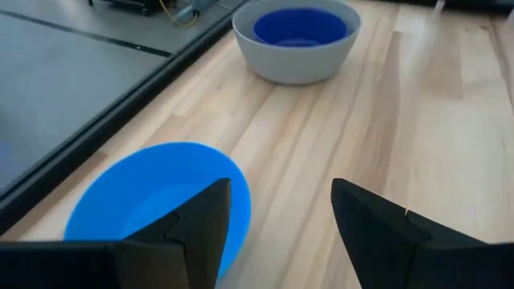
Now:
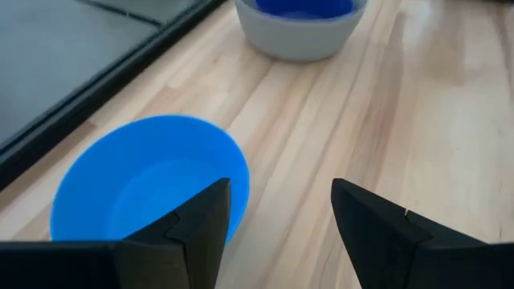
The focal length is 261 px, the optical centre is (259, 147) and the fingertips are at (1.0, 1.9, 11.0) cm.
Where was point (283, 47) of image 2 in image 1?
[281, 74]
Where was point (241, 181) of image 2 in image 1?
[242, 202]
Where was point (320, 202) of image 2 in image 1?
[325, 219]
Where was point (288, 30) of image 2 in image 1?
[286, 56]
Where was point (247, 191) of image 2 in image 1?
[248, 212]
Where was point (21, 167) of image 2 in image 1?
[37, 197]
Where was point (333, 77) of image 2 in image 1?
[332, 98]
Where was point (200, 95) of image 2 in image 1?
[205, 120]
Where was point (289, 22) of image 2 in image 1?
[286, 49]
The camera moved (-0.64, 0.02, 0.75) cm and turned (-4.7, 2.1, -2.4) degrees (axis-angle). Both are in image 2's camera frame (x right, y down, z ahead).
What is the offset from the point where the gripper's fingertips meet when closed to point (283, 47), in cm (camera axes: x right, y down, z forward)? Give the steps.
Same point in image 1: (281, 74)
Lens distortion: small
Without the rotation = (281, 74) rotated by (4.7, -2.1, 2.4) degrees = (275, 51)
Parallax in x = 275 - 283 = -8 px, too small to triangulate
Estimated depth ~ 29.7 cm
Right of the camera = (x - centre x) * depth / focal length = (283 - 259) * 29.7 / 261 = 2.7 cm
Down from the camera = (y - centre y) * depth / focal length = (47 - 147) * 29.7 / 261 = -11.4 cm
Offset = (right, down, depth) - fingertips = (2.7, -11.4, 29.7) - (1.0, 1.9, 11.0) = (1.7, -13.3, 18.7) cm
Is that point where the fingertips would close? no
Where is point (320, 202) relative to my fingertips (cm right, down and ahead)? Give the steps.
Same point in image 1: (325, 219)
Lens distortion: small
Without the rotation = (325, 219) rotated by (4.7, -2.1, 2.4) degrees = (311, 198)
Parallax in x = 311 - 320 = -9 px, too small to triangulate
Estimated depth ~ 20.9 cm
Right of the camera = (x - centre x) * depth / focal length = (320 - 259) * 20.9 / 261 = 4.9 cm
Down from the camera = (y - centre y) * depth / focal length = (202 - 147) * 20.9 / 261 = 4.4 cm
Offset = (right, down, depth) - fingertips = (4.9, 4.4, 20.9) - (1.0, 1.9, 11.0) = (3.9, 2.5, 9.9) cm
Is that point where the fingertips would close? no
